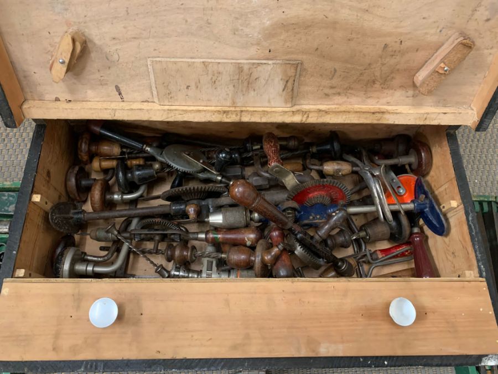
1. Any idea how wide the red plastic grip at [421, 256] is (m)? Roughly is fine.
Approx. 0.03 meters
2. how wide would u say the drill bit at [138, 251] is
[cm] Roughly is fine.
Approx. 1 centimeter
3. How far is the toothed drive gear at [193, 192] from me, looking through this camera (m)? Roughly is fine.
Approx. 0.86 meters
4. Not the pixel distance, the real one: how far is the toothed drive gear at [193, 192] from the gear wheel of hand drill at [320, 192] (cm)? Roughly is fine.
Approx. 23 centimeters
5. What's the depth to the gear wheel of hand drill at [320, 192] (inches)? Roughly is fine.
Approx. 33 inches
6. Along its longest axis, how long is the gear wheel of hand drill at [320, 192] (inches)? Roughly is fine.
Approx. 4 inches
